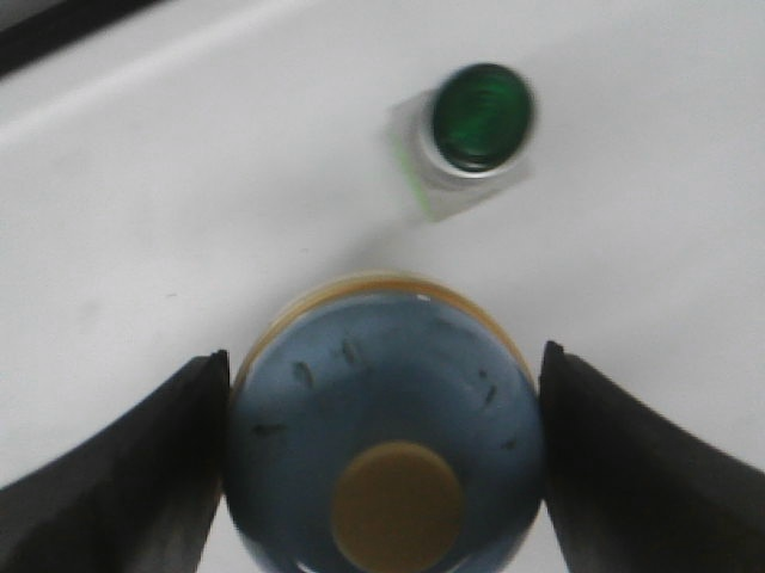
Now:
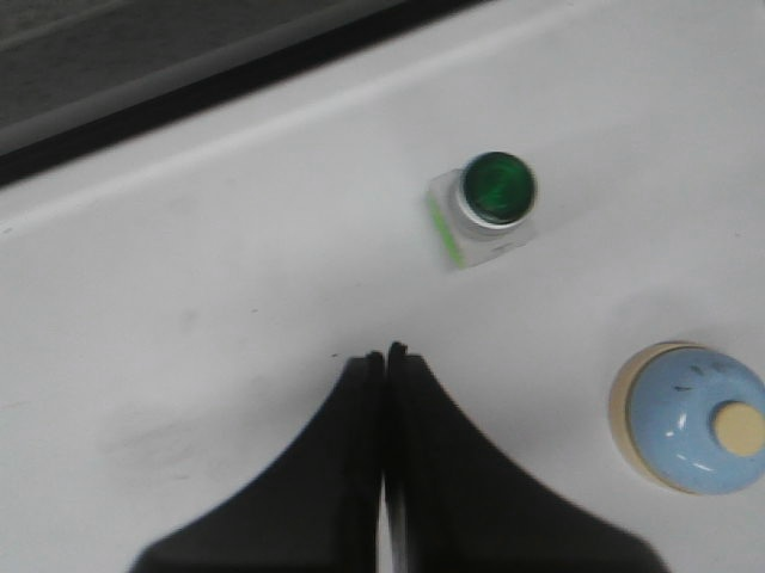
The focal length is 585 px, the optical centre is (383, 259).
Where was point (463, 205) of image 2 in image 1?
[428, 149]
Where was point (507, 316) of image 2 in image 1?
[501, 273]
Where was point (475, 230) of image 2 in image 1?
[446, 180]
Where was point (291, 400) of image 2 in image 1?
hidden
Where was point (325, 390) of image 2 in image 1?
hidden
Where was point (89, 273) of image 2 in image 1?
out of view
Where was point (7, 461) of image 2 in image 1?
out of view
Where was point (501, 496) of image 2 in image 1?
on the gripper
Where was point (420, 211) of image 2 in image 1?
[383, 148]
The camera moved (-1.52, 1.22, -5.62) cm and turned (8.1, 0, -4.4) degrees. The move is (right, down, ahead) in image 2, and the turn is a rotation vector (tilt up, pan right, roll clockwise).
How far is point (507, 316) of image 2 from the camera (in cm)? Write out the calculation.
Same point in image 1: (501, 273)
Lens distortion: small
Corrected for the turn = (501, 273) rotated by (-8.1, 0, 4.4) degrees = (498, 366)
Disparity in y = 366 - 316 = 50 px
Pixels from centre = 366 - 259 = 107 px
Depth = (focal length * move down - pixels from centre * move ahead) / disparity = (585 * 1.22 - 107 * (-5.62)) / 50 = (713.7 - (-601.34)) / 50 = 1315.04 / 50 = 26.3 cm
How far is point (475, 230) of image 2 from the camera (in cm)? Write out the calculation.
Same point in image 1: (446, 180)
Lens distortion: small
Corrected for the turn = (446, 180) rotated by (-8.1, 0, 4.4) degrees = (448, 268)
Disparity in y = 268 - 230 = 38 px
Pixels from centre = 268 - 259 = 9 px
Depth = (focal length * move down - pixels from centre * move ahead) / disparity = (585 * 1.22 - 9 * (-5.62)) / 38 = (713.7 - (-50.58)) / 38 = 764.28 / 38 = 20.1 cm
